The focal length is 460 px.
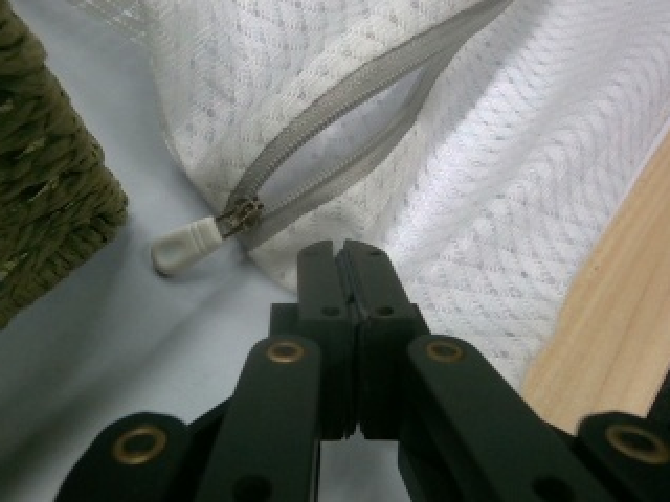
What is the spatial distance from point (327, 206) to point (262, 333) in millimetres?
36

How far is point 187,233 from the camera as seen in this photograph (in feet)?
0.37

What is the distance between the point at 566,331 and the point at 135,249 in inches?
5.03

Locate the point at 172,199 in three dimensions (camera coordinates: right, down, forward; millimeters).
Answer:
(-44, -14, 121)

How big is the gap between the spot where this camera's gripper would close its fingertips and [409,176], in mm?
40

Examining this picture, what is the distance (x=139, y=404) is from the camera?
0.10 m

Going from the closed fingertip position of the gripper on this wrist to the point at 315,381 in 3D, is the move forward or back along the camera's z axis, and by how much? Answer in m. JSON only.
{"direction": "back", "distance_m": 0.050}

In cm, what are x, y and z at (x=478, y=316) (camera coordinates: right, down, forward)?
(3.2, 1.5, 10.7)

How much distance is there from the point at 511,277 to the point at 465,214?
0.074 feet

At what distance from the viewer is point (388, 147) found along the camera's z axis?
0.13 metres

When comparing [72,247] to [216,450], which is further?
[72,247]

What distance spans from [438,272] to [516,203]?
0.05 metres

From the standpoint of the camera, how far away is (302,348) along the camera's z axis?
71 millimetres

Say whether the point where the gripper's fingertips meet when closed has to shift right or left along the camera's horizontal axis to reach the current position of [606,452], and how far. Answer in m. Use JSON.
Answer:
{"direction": "right", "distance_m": 0.032}

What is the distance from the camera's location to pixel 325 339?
7.7cm

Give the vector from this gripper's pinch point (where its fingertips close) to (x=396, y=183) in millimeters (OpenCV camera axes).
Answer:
(17, -26, 9)

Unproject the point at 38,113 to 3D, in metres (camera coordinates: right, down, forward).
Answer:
(-0.047, -0.022, 0.068)

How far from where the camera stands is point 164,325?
0.355ft

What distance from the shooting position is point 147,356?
10.5 centimetres

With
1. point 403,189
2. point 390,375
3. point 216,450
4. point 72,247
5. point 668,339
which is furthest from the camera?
point 668,339

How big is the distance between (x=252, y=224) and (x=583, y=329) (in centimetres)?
10.9

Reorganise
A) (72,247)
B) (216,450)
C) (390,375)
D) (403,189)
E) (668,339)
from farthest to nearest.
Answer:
(668,339), (403,189), (72,247), (390,375), (216,450)

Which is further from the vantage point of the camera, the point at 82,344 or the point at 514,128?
the point at 514,128

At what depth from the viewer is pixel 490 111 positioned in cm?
15.4

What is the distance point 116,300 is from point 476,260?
0.291 ft

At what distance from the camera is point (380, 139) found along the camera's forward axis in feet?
0.41

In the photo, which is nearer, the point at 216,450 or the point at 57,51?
the point at 216,450
